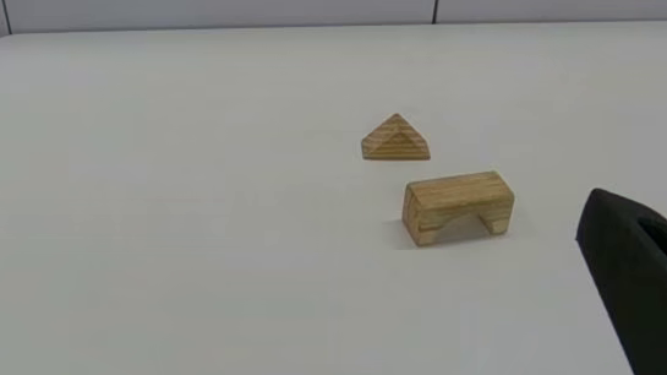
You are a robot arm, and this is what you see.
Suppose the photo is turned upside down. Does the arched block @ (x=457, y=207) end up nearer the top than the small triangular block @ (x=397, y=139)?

yes

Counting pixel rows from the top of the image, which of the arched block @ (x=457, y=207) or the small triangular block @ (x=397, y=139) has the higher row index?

the arched block

